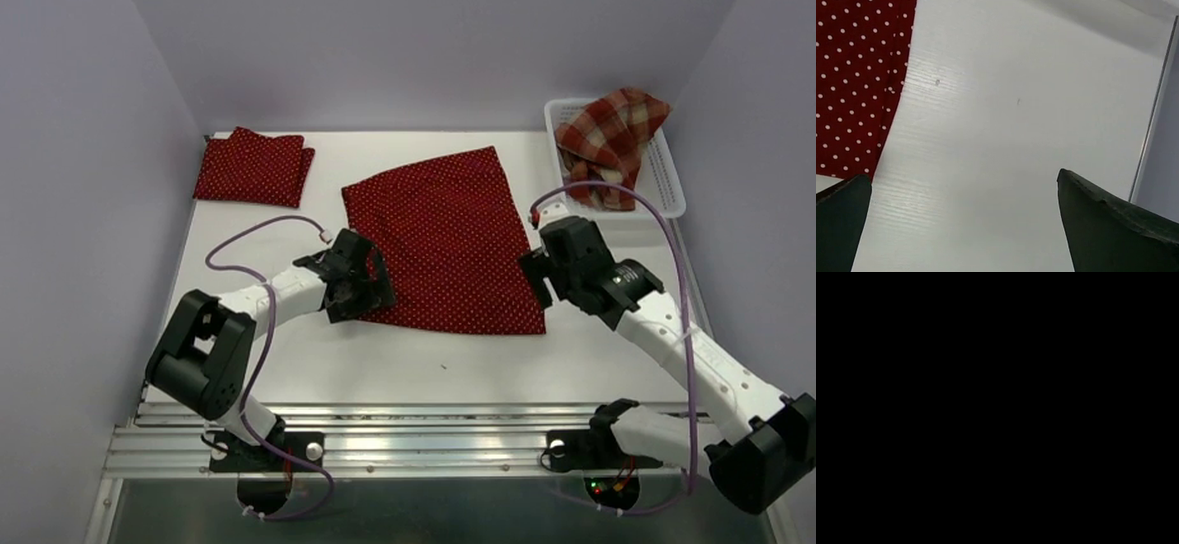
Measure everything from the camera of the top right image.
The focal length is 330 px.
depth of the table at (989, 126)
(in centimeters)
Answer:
34.3 cm
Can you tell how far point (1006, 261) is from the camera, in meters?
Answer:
0.370 m
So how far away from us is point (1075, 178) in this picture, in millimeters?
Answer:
129 mm
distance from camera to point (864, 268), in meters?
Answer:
0.299 m
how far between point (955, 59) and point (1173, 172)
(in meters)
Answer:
0.331 m
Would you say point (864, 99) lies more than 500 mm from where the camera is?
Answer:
no
